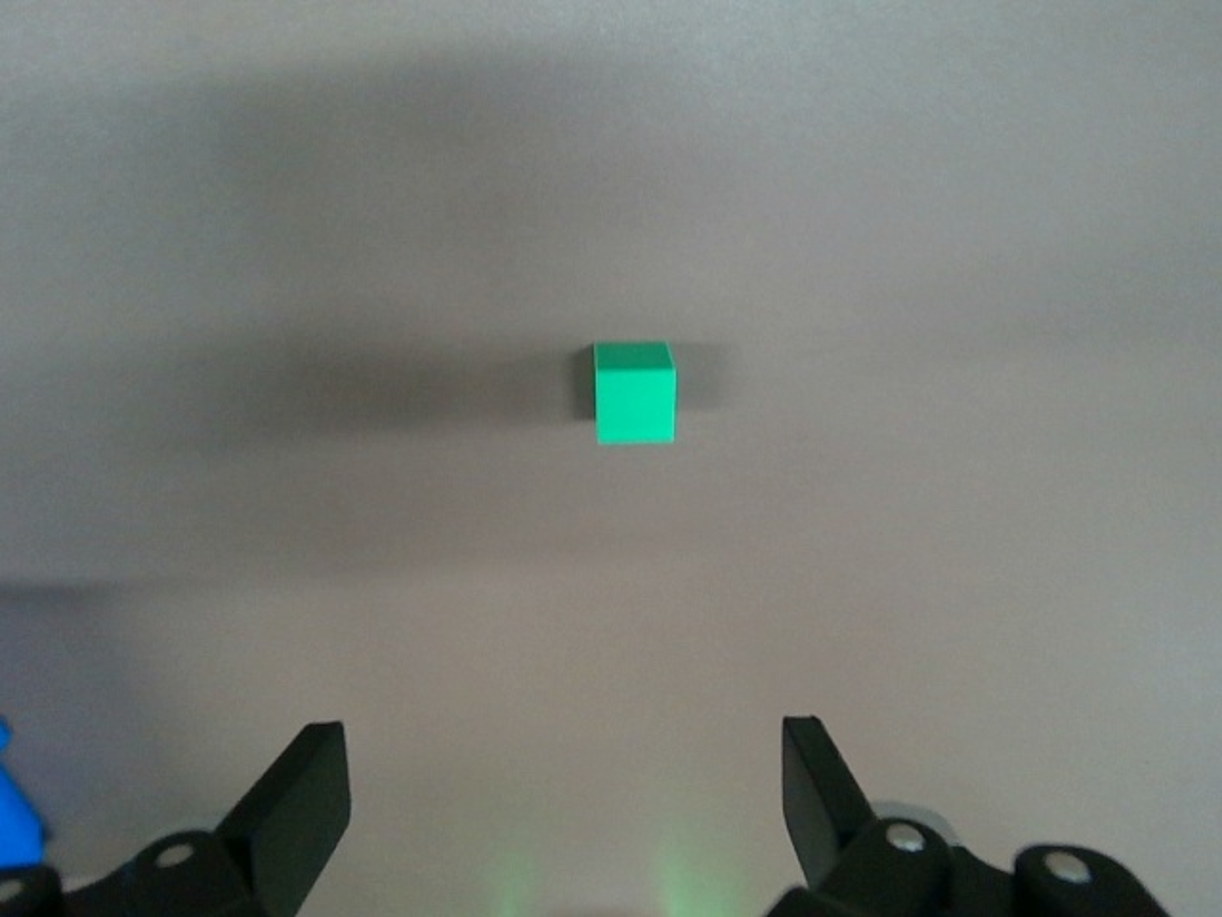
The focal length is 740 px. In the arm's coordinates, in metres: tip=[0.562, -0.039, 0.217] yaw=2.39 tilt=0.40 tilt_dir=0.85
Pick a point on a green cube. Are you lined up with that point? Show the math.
Green cube: at (634, 371)
Going straight down, the gripper lands at: (580, 363)
Gap right in the picture ≈ 0.024 m
Gap up in the picture ≈ 0.009 m
Picture right, in the arm's axes = (cos(yaw), sin(yaw)) = (cos(2.39), sin(2.39)) = (-0.731, 0.683)
Picture up, in the arm's axes = (-sin(yaw), cos(yaw)) = (-0.683, -0.731)
Move = gap right × picture right + gap up × picture up = 0.024 × (-0.731, 0.683) + 0.009 × (-0.683, -0.731) = (-0.024, 0.010) m
New position = tip + move = (0.562, -0.039) + (-0.024, 0.010) = (0.538, -0.029) m
Distance to move = √((-0.024)² + 0.010²) = 0.026 m
Lined up (within 0.02 m)? 0.026 ≥ 0.02, so no
